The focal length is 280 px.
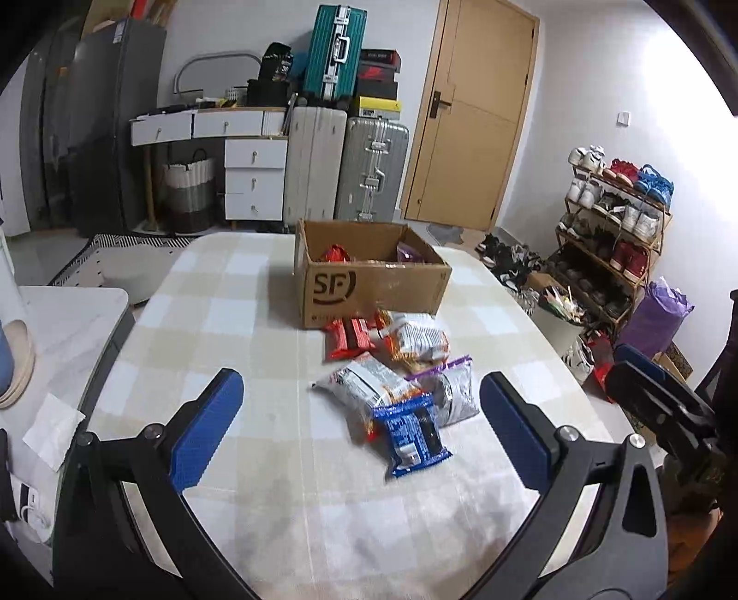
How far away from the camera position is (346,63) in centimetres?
138.3

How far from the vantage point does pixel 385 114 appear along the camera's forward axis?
5.409ft

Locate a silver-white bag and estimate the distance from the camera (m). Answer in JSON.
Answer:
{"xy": [365, 388], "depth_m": 0.298}

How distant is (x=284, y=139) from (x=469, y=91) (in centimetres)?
185.1

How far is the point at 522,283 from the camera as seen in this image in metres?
1.76

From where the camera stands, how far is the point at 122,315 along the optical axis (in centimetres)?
43.9

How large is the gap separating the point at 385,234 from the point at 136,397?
0.50m

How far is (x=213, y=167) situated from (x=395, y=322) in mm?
1943

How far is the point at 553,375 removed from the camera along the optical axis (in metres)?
0.38

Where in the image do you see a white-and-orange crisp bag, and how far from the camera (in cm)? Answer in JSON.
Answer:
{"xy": [415, 342], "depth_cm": 36.2}

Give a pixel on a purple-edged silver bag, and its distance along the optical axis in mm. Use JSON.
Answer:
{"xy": [455, 393], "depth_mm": 303}

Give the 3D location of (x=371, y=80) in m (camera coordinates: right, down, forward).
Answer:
(0.068, -1.449, 1.527)

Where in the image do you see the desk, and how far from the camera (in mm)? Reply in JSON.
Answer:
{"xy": [231, 323], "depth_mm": 385}

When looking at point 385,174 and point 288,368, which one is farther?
point 385,174

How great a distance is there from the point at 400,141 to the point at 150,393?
1.87 metres

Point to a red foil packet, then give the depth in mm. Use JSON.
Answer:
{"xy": [346, 339], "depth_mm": 382}

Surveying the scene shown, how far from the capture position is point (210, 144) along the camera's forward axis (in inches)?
62.48

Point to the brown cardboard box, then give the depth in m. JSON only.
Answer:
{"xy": [369, 286], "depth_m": 0.409}

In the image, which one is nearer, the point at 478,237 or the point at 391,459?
the point at 391,459

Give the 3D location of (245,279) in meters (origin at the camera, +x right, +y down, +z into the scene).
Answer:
(-0.210, -0.024, 0.481)

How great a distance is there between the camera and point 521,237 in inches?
103.68

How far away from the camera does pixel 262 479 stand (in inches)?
8.44
